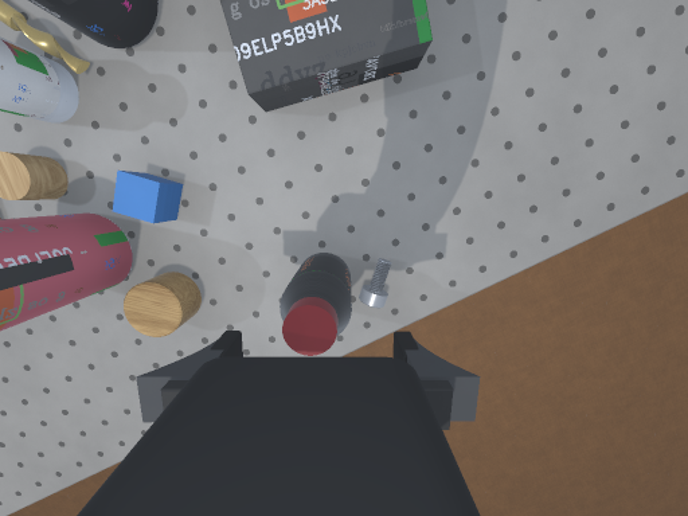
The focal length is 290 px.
farther item, the cylinder seen at <161, 304> vs the box seen at <323, 45>	the cylinder
the can seen at <58, 262> camera depth	7.3 inches
estimated depth of the bolt seen at <375, 290>	9.5 inches
line length the can seen at <58, 262> to the bottle seen at <316, 304>	6.8 inches
depth at the bottle seen at <316, 304>	6.2 inches
the block seen at <147, 196> distance from viewpoint	8.4 inches
camera-to-point at <640, 489> distance	53.0 inches
camera range gap the point at <677, 297> over the point at <364, 278>	34.9 inches
